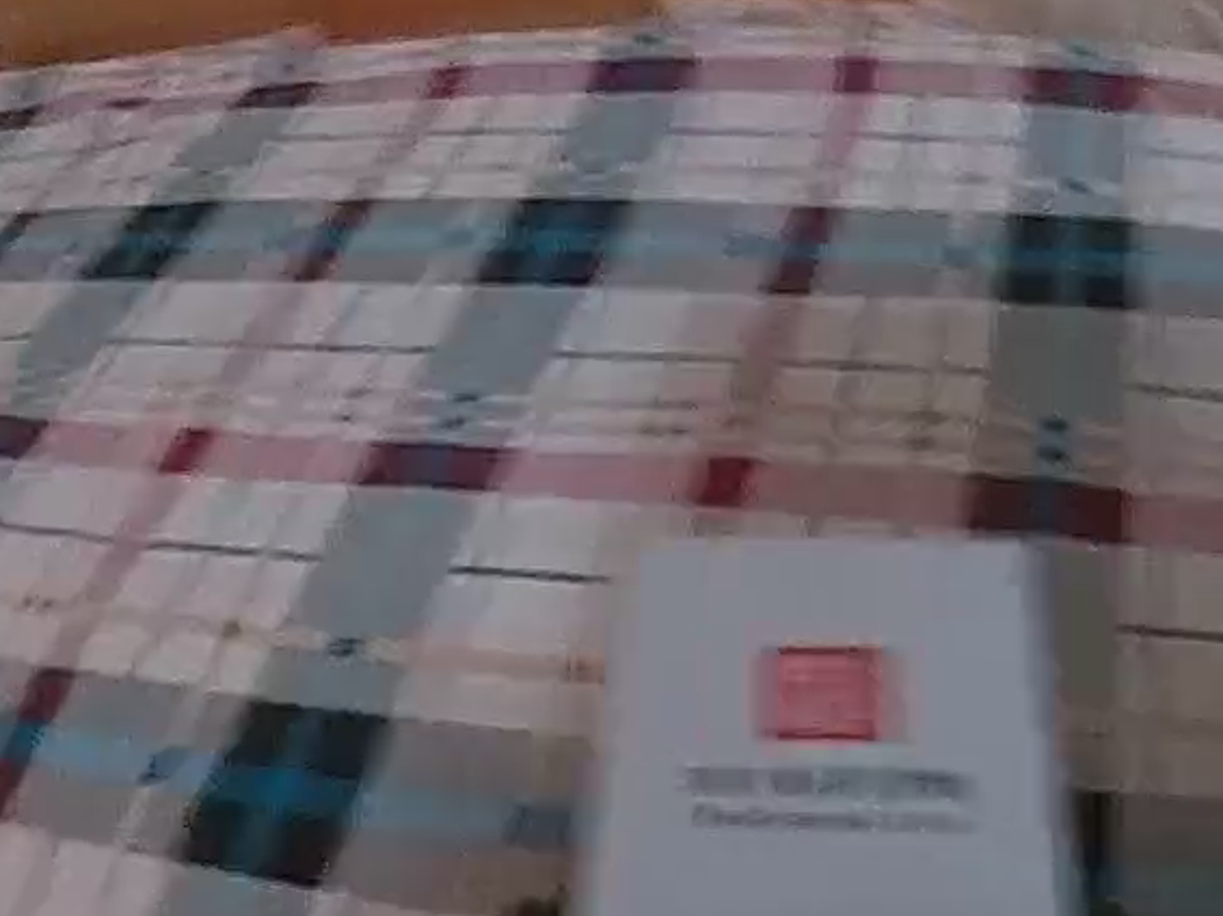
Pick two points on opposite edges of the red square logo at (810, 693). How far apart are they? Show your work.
True span ≈ 1.2 cm
Endpoints: (759, 693), (891, 693)
Span in the image = 891 - 759 = 132 px
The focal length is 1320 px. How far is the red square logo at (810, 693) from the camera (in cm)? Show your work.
Depth = focal length × true span / span in the image = 1320 × 1.2 / 132 = 12.0 cm
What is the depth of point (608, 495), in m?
0.171
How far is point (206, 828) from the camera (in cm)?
14.1
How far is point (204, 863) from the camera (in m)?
0.138
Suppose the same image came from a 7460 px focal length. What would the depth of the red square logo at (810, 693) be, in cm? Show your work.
Depth = focal length × true span / span in the image = 7460 × 1.2 / 132 = 67.8 cm
